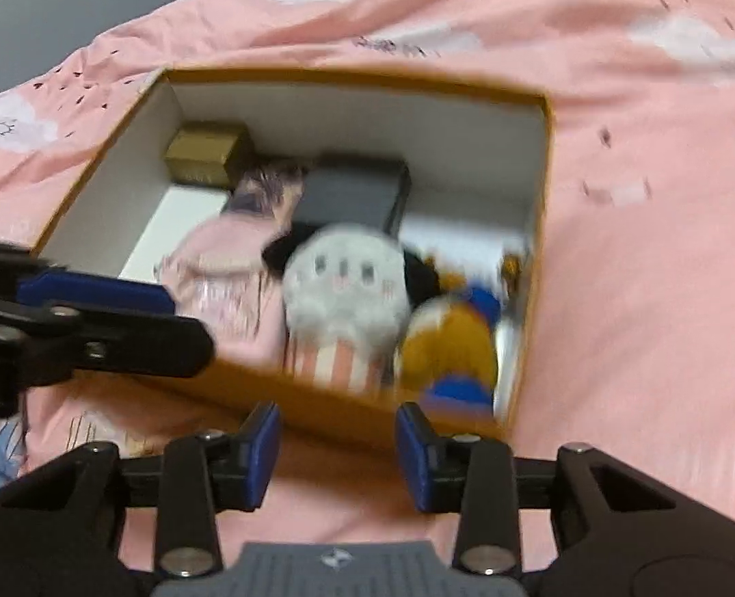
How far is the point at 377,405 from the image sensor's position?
0.221 meters

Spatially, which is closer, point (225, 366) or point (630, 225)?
point (225, 366)

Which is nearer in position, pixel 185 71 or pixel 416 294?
pixel 416 294

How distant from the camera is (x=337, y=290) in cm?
28.2

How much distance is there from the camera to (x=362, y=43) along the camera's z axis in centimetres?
54.2

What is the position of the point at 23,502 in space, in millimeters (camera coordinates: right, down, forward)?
(-54, 33, 63)

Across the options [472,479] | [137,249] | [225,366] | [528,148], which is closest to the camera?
[472,479]

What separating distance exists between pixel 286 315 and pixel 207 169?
152 mm

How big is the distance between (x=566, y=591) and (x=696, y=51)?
0.653 meters

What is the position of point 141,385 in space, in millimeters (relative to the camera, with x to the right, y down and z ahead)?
(-158, 62, 335)

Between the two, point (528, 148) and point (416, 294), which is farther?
point (528, 148)

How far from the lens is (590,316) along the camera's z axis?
265 mm

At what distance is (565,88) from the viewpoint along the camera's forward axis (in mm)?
435

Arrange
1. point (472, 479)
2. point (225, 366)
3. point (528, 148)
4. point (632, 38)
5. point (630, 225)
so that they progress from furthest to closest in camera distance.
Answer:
point (632, 38), point (528, 148), point (630, 225), point (225, 366), point (472, 479)

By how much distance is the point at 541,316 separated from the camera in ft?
0.979

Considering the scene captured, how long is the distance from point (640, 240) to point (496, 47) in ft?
1.124

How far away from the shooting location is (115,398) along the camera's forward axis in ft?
1.083

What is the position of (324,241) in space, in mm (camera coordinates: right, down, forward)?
(-25, -33, 298)

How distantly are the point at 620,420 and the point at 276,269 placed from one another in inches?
8.39

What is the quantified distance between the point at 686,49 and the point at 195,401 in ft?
2.076

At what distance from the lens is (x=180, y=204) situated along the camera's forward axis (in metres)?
0.393

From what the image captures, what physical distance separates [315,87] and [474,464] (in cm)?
31.6

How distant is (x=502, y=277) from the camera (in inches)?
13.03
